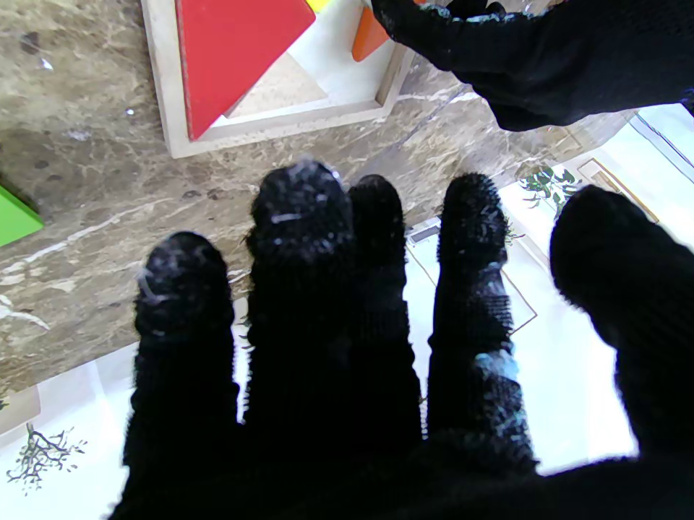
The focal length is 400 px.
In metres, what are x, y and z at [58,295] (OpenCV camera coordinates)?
(-0.224, 0.028, 0.309)

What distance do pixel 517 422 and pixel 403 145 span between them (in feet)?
1.04

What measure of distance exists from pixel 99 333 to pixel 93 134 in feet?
0.81

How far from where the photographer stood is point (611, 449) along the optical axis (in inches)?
19.72

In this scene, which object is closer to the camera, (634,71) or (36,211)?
(634,71)

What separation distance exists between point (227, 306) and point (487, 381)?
0.07m

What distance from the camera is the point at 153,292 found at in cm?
7.8

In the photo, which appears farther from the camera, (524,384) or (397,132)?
(524,384)

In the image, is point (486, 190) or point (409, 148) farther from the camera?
point (409, 148)

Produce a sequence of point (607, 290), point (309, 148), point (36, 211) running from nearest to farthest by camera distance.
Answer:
point (607, 290) < point (36, 211) < point (309, 148)

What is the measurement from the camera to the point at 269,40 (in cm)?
19.8

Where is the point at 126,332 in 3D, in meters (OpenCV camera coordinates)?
(-0.230, 0.076, 0.414)

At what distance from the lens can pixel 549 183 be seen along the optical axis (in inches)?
30.46

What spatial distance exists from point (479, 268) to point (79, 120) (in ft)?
0.68

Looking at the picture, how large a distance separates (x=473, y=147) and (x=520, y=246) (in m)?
0.26

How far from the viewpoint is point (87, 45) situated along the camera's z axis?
172mm

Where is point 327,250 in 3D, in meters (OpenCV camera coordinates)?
(-0.003, -0.002, 0.072)

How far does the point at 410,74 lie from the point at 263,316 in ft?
0.89

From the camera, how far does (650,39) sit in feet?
0.52

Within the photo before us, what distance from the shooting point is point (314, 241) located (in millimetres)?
71

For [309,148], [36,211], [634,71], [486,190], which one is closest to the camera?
[486,190]

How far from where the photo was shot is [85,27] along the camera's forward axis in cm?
16.6

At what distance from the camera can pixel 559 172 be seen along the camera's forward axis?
31.30 inches
